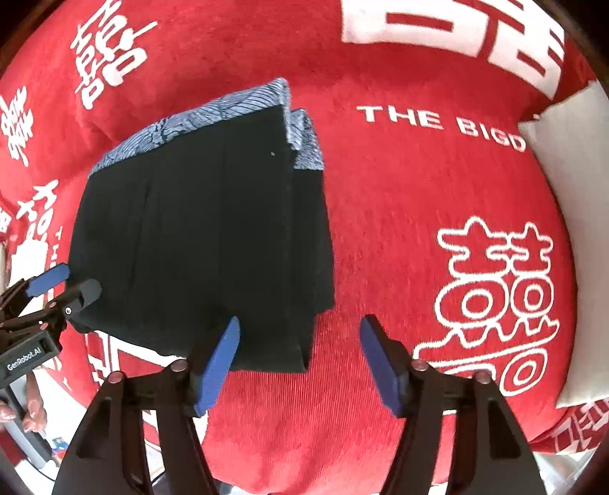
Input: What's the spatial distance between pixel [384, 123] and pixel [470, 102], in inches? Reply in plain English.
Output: Pixel [384, 123] and pixel [470, 102] are 6.8 in apart.
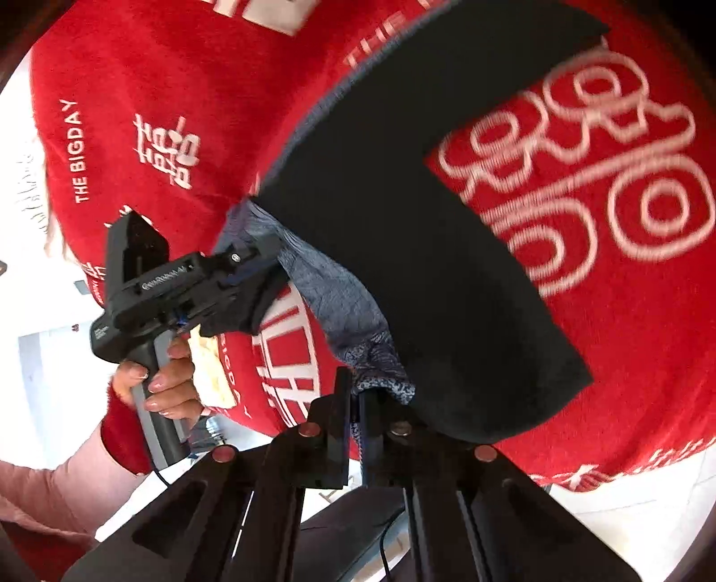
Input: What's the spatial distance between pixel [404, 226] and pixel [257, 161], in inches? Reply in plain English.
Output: Pixel [404, 226] and pixel [257, 161] are 13.9 in apart.
